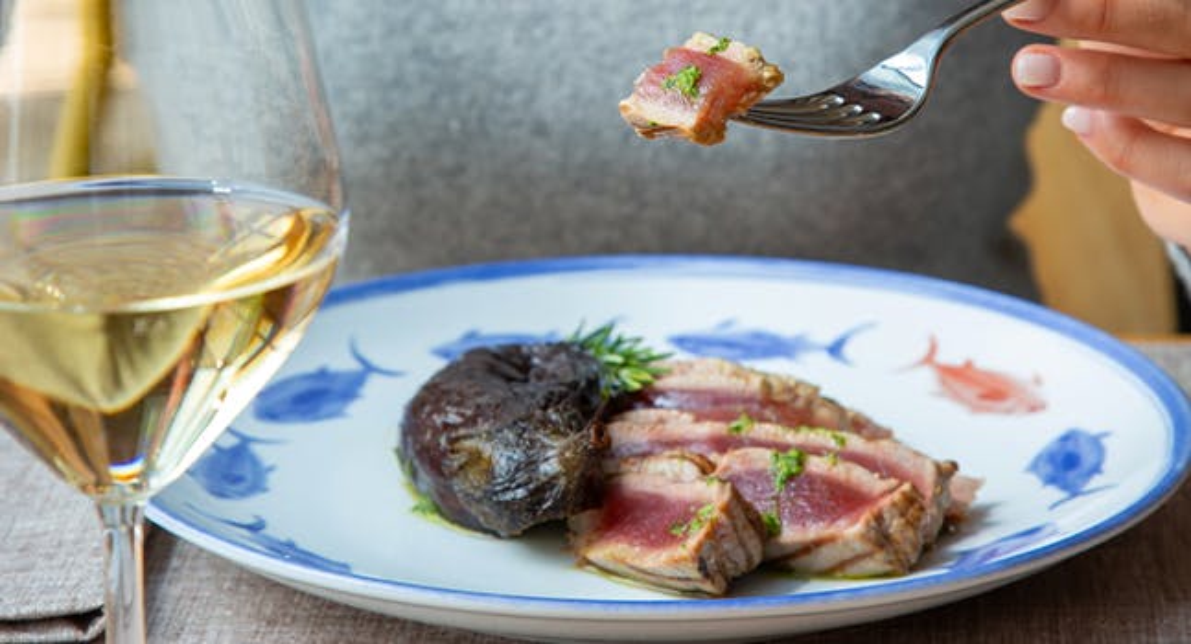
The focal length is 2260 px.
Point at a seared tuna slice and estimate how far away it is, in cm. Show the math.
Location: (783, 438)
Opposite edges: (610, 420), (952, 479)
Size in pixels = √((952 - 610)² + (479 - 420)²) = 347 px
Actual size ≈ 9.6 cm
Distance from the camera = focal length × actual size / size in pixels = 2260 × 9.6 / 347 = 62.5 cm
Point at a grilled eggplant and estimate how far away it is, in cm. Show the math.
Location: (508, 437)
Opposite edges: (411, 481), (602, 394)
Size in pixels = √((602 - 411)² + (481 - 394)²) = 210 px
Actual size ≈ 5.7 cm
Distance from the camera = focal length × actual size / size in pixels = 2260 × 5.7 / 210 = 61.3 cm
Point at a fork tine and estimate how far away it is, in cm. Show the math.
Location: (810, 122)
Opposite edges: (737, 118), (880, 120)
Size in pixels = √((880 - 737)² + (120 - 118)²) = 143 px
Actual size ≈ 3.8 cm
Distance from the camera = focal length × actual size / size in pixels = 2260 × 3.8 / 143 = 60.1 cm
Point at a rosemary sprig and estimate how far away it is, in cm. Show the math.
Location: (621, 359)
Opposite edges: (577, 330), (652, 379)
Size in pixels = √((652 - 577)² + (379 - 330)²) = 90 px
Actual size ≈ 2.7 cm
Distance from the camera = focal length × actual size / size in pixels = 2260 × 2.7 / 90 = 67.8 cm
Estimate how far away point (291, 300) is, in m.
0.477
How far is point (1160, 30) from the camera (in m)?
0.632
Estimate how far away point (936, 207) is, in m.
0.931
